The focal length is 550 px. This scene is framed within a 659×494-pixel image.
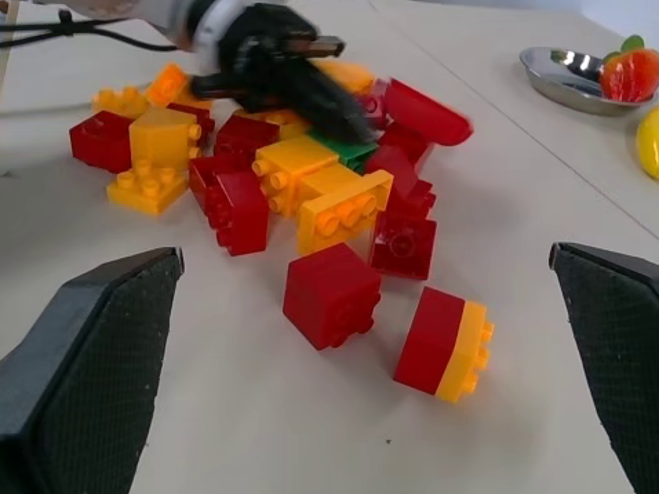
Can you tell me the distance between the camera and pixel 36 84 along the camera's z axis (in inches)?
15.78

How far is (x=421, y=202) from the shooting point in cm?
32.4

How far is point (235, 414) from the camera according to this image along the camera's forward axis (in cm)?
21.5

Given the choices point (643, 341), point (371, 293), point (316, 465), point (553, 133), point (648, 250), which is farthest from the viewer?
point (553, 133)

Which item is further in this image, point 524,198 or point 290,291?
point 524,198

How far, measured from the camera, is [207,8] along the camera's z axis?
1.077ft

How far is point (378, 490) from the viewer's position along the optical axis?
199mm

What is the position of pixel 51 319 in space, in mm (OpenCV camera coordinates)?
(-35, 9, 70)

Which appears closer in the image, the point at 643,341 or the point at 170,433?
the point at 643,341

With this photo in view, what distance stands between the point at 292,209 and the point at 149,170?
0.280ft

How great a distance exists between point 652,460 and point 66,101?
411 mm

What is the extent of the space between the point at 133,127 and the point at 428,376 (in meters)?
0.212

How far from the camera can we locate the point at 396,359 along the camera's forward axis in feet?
0.818

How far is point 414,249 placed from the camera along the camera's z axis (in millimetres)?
281

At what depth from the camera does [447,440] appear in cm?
21.9

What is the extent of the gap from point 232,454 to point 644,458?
157 millimetres

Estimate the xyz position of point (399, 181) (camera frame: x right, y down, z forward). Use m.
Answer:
(0.042, -0.040, 0.326)

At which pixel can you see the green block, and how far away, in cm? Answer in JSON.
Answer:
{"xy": [353, 152], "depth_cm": 32.4}
